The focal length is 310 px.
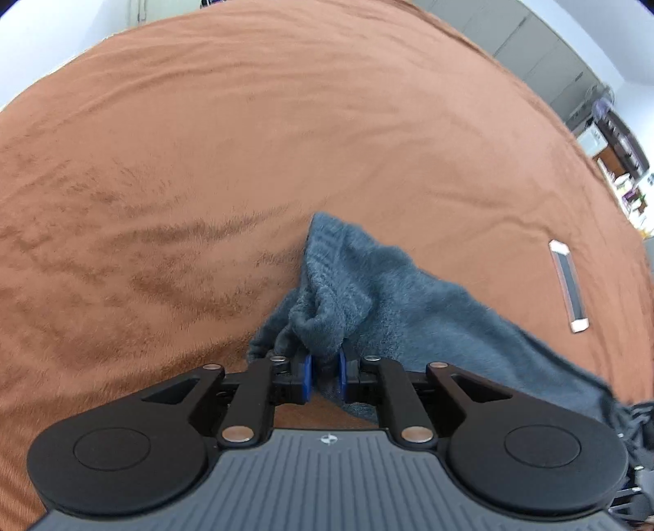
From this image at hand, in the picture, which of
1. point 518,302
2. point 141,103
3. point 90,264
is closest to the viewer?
point 90,264

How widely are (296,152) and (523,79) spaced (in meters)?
3.36

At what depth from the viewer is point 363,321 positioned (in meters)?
0.16

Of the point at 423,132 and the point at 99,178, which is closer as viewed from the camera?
the point at 99,178

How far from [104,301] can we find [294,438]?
14.5cm

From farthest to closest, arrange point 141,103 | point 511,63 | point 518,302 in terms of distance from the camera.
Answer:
point 511,63, point 518,302, point 141,103

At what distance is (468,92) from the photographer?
1.569ft

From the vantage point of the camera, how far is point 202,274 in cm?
16.9

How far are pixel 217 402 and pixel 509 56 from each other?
348.9 centimetres

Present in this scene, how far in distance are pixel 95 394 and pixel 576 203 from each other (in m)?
0.84

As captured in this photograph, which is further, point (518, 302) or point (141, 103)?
point (518, 302)

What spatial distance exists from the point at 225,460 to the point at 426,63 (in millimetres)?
640

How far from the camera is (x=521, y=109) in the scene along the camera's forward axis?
0.62 metres

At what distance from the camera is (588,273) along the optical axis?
40.1 cm

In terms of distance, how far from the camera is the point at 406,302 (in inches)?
6.61

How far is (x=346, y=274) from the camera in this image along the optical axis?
6.50 inches

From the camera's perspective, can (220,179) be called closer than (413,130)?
Yes

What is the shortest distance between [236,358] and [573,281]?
1.572 ft

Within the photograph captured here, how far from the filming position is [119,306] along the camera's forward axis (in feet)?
0.46

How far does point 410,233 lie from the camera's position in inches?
9.78

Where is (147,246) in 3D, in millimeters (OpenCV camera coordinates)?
(-111, -16, 161)

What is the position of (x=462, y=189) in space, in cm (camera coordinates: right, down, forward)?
(15.2, -9.4, 31.1)

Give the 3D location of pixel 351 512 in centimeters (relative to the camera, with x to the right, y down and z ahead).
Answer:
(0.4, 4.2, 4.0)
